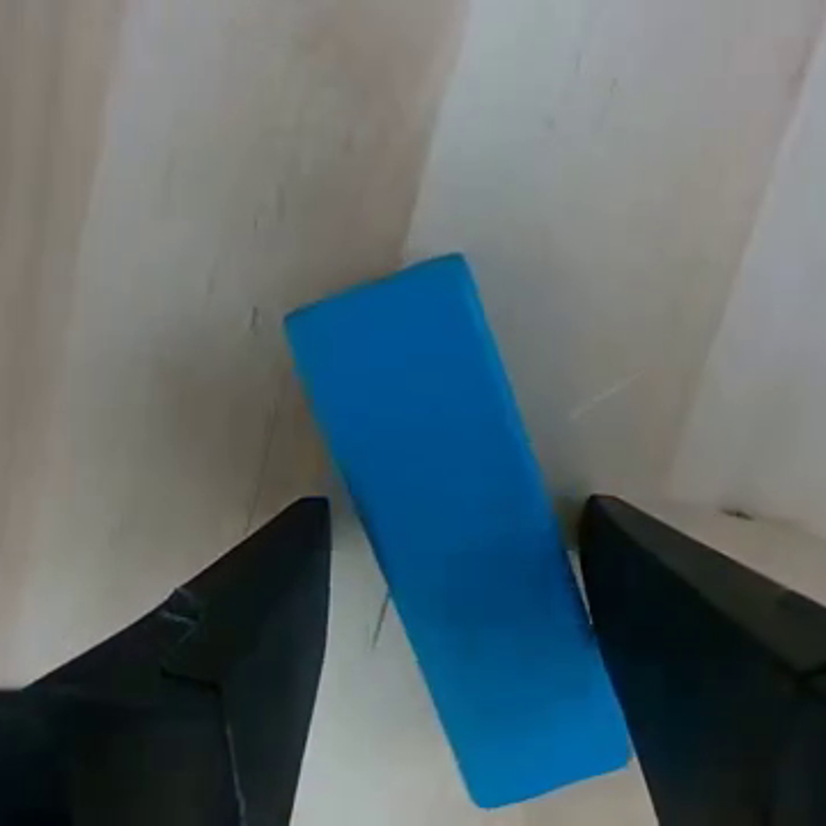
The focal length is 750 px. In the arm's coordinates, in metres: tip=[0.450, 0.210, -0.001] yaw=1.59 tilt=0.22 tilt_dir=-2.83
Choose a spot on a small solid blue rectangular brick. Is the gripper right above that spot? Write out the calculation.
Small solid blue rectangular brick: at (398, 365)
Spot straight below the gripper: (476, 535)
Offset right in the picture: about -0.012 m
Offset up in the picture: about 0.025 m
Picture right, in the arm's axes = (cos(yaw), sin(yaw)) = (cos(1.59), sin(1.59)) = (-0.019, 1.000)
Picture up, in the arm's axes = (-sin(yaw), cos(yaw)) = (-1.000, -0.019)
Move = offset right * picture right + offset up * picture up = -0.012 * (-0.019, 1.000) + 0.025 * (-1.000, -0.019) = (-0.025, -0.012) m
New position = tip + move = (0.450, 0.210) + (-0.025, -0.012) = (0.425, 0.198) m
Distance to move = sqrt((-0.025)^2 + (-0.012)^2) = 0.028 m
Lined up (within 0.02 m)? 0.028 >= 0.02, so no
